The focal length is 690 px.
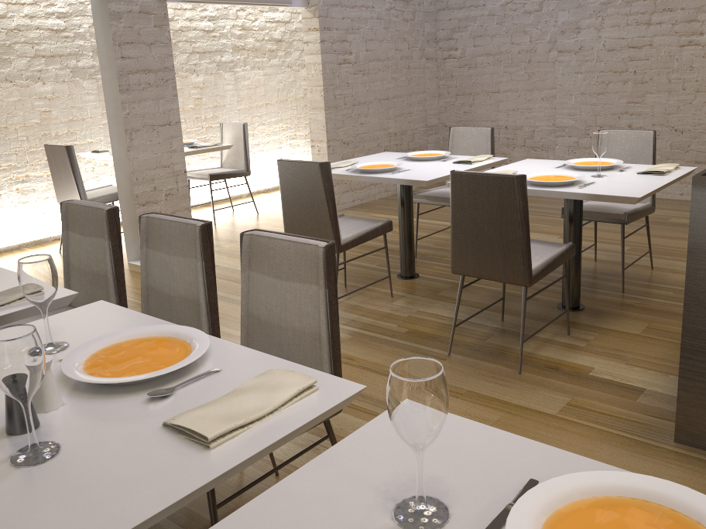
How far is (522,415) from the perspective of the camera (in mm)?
2754

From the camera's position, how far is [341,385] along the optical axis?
141 centimetres

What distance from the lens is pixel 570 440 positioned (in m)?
2.56

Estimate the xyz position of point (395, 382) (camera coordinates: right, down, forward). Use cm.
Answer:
(6, 16, 92)

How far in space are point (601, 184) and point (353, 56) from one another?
390 centimetres

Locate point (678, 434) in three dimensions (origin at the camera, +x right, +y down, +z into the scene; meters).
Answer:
(1.18, 0.62, 2.49)

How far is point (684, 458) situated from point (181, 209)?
407cm

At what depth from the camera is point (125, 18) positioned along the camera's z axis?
15.8 ft

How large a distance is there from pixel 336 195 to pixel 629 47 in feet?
10.3

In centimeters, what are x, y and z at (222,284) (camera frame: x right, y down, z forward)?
(-88, 14, 466)

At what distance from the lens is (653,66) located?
629cm

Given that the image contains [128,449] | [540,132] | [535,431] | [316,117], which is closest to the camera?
[128,449]

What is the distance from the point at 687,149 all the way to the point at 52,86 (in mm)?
5759

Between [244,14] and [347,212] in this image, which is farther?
[244,14]

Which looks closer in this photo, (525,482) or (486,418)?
(525,482)

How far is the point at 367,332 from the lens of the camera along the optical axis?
370 cm

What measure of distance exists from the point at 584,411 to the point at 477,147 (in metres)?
2.66

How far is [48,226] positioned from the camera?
20.2ft

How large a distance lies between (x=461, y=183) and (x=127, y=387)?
6.47ft

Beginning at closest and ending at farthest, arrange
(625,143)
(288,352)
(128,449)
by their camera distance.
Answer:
(128,449) < (288,352) < (625,143)

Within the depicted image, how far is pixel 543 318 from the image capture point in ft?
12.3

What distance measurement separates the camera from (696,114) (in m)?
6.16

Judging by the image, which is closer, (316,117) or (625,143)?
(625,143)
